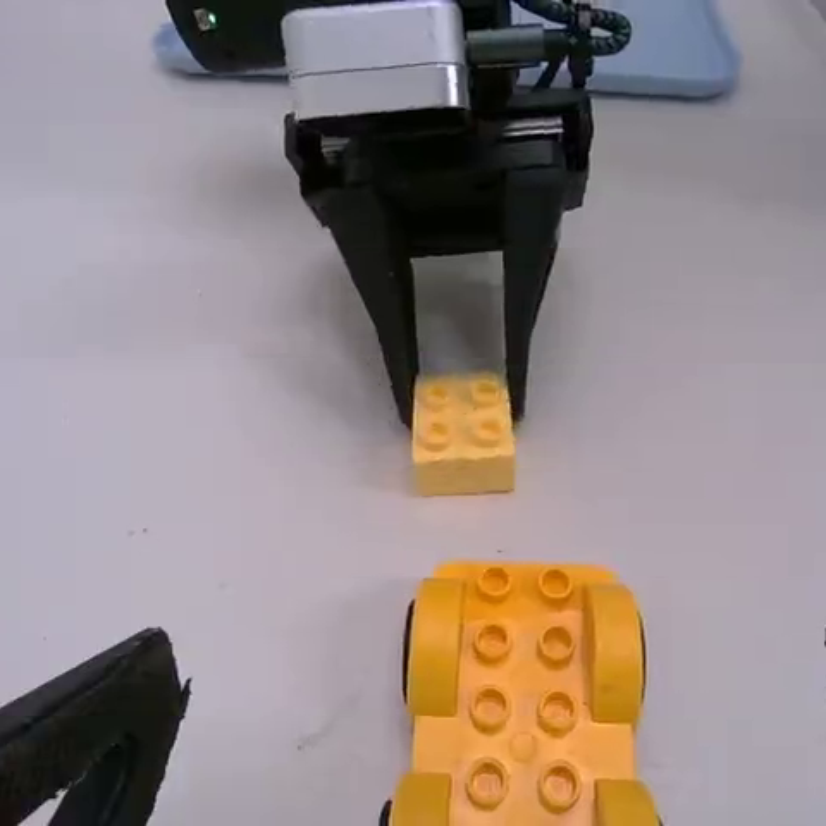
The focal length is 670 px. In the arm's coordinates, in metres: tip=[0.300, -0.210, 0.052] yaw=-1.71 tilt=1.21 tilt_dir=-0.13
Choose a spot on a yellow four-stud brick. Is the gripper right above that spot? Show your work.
Yellow four-stud brick: pixel (465, 462)
Spot straight below the gripper: (517, 795)
Offset right in the image ≈ -0.014 m
Offset up in the image ≈ 0.095 m
Image right, in the arm's axes = (cos(yaw), sin(yaw)) = (cos(-1.71), sin(-1.71)) = (-0.139, -0.990)
Image up, in the arm's axes = (-sin(yaw), cos(yaw)) = (0.990, -0.139)
Move = offset right × image right + offset up × image up = -0.014 × (-0.139, -0.990) + 0.095 × (0.990, -0.139) = (0.096, 0.001) m
Target = tip + move = (0.300, -0.210) + (0.096, 0.001) = (0.396, -0.209) m
Length of the move = √(0.096² + 0.001²) = 0.096 m
Lined up (within 0.02 m)? 0.096 ≥ 0.02, so no
